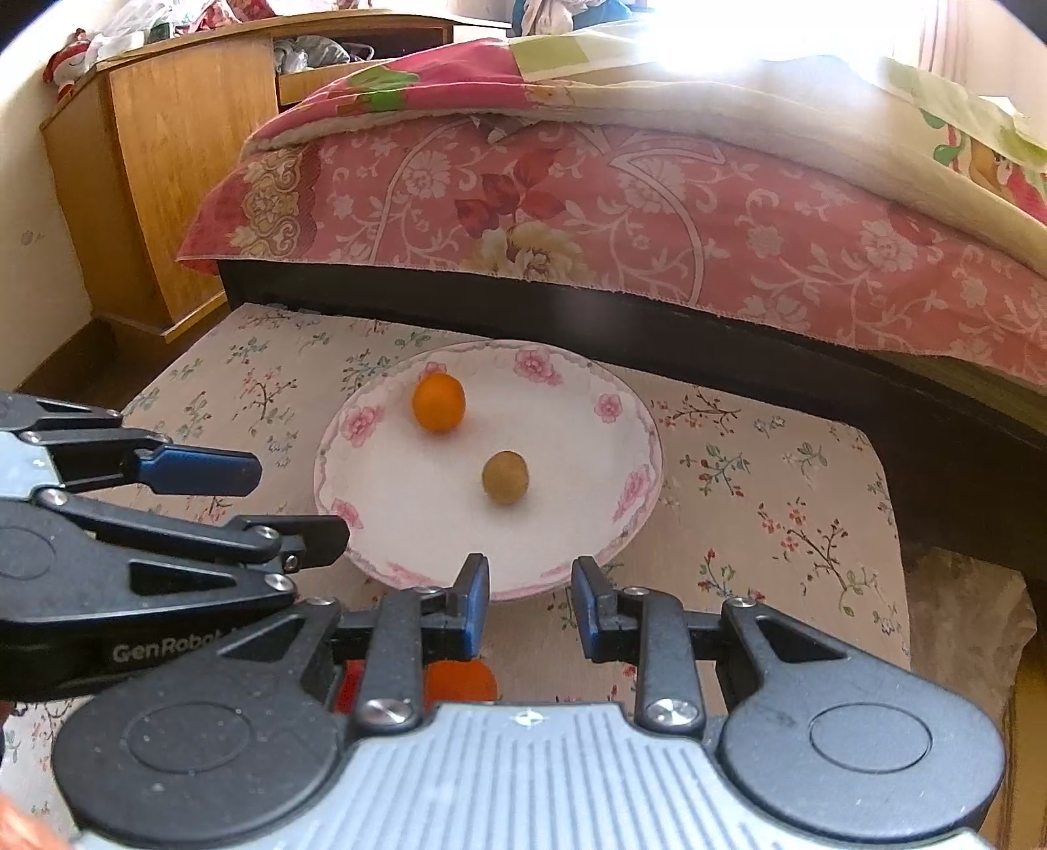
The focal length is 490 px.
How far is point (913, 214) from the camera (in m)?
0.22
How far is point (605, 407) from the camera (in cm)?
28.4
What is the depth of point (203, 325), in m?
0.73
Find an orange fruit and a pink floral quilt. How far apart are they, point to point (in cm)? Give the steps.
Orange fruit: at (438, 403), depth: about 27.5 cm
Pink floral quilt: at (721, 228), depth: about 26.8 cm
Difference in the image plane: about 20.7 cm
Depth difference = 27.5 - 26.8 = 0.7 cm
Straight-line distance = sqrt(difference in the image plane^2 + depth difference^2) = sqrt(20.7^2 + 0.7^2) = 20.7 cm
